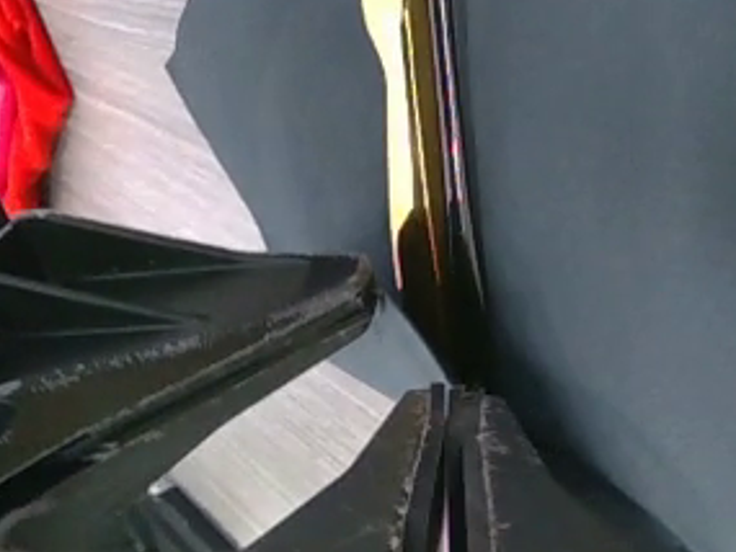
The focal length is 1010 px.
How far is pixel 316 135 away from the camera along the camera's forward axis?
10.62 inches

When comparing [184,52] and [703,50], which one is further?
[184,52]

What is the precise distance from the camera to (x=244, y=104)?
30.0 cm

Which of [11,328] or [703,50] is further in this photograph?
[11,328]

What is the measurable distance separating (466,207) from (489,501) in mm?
132

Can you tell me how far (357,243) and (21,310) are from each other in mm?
93

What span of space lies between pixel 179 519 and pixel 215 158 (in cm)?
31.0

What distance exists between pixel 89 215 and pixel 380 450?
1.319ft

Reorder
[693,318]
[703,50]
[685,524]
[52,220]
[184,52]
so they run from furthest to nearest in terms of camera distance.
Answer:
[184,52] → [52,220] → [685,524] → [693,318] → [703,50]

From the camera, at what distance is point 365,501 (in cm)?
9.8

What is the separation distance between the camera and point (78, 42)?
403 mm

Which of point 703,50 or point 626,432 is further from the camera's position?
point 626,432

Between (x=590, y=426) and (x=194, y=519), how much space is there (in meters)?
0.390

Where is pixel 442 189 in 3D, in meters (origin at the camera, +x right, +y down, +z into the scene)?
(0.017, -0.019, 0.226)

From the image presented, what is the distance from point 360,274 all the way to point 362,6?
0.062 m

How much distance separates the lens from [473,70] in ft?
0.674

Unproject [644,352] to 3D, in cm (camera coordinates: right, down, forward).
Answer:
(5.4, 1.5, 19.4)

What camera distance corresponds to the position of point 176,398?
20.0 centimetres

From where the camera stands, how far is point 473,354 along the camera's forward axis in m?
0.243

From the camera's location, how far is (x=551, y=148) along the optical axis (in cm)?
19.4

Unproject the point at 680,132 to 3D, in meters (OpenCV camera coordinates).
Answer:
(0.052, -0.024, 0.165)

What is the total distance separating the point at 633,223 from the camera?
18.3 cm

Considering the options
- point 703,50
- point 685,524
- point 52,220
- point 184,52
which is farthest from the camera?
point 184,52
